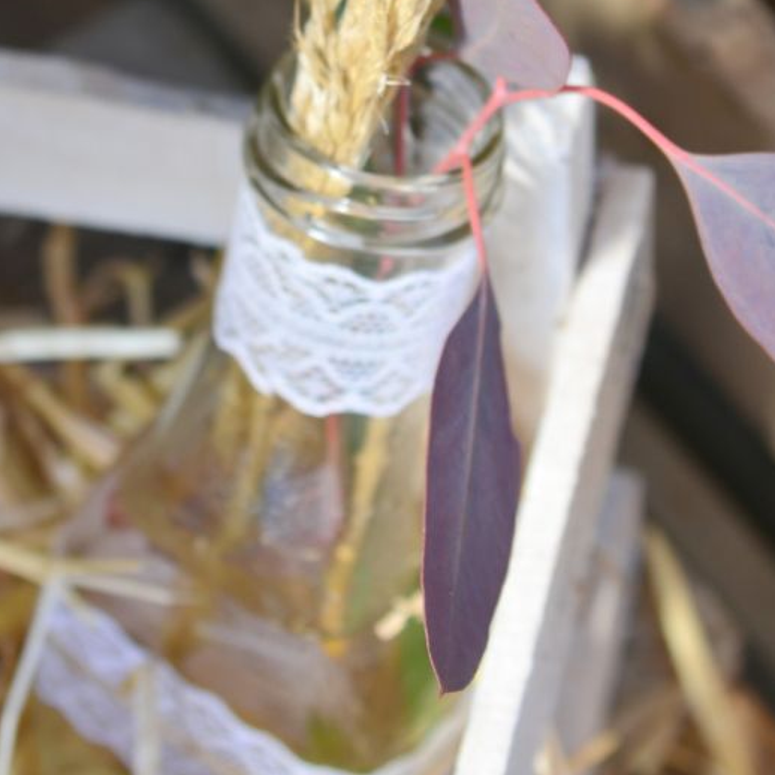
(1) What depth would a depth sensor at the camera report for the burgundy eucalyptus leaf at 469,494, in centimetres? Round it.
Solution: 44 cm
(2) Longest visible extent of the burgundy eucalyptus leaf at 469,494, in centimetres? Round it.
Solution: 7 cm
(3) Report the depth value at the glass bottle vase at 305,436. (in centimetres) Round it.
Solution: 49 cm
